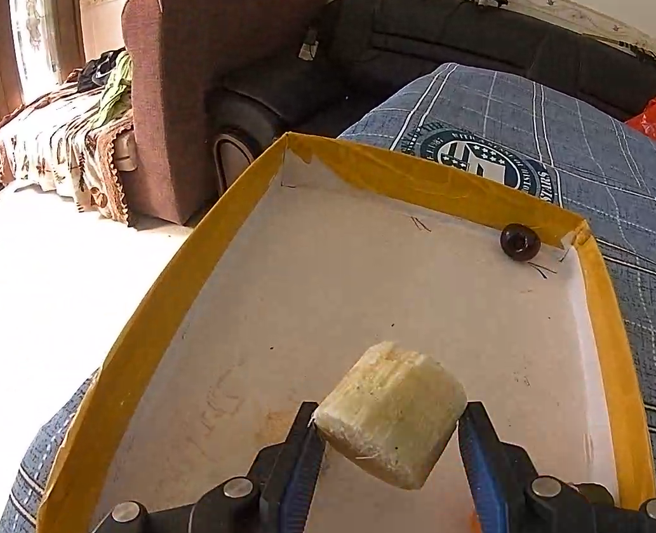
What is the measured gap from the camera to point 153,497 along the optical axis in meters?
0.13

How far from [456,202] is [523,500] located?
0.23 m

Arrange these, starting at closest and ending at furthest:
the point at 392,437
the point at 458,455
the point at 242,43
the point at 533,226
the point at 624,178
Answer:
the point at 392,437 → the point at 458,455 → the point at 533,226 → the point at 624,178 → the point at 242,43

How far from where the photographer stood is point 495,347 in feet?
0.65

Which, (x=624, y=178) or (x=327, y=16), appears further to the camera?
(x=327, y=16)

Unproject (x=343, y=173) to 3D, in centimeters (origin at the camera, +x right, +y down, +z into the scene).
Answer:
(1.0, -6.6, 27.4)

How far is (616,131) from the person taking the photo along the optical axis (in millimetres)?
498

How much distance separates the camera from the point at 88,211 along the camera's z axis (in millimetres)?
1545

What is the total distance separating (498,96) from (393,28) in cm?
104.8

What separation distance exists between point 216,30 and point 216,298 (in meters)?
1.22

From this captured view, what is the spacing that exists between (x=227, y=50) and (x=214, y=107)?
204 mm

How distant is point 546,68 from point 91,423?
156.4 centimetres

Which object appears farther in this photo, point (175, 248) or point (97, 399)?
point (175, 248)

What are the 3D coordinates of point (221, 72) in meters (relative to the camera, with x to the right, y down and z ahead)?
(-0.385, -0.669, 1.198)

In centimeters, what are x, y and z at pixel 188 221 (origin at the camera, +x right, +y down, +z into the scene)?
(-53.9, -18.0, 143.8)

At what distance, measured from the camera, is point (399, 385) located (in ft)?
0.30

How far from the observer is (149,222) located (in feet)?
4.88

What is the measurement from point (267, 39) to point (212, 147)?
0.46 meters

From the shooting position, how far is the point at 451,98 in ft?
1.55

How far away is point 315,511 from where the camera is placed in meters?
0.13

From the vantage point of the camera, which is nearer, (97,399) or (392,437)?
(392,437)

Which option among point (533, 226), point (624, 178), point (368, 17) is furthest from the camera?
point (368, 17)

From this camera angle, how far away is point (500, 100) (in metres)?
0.50
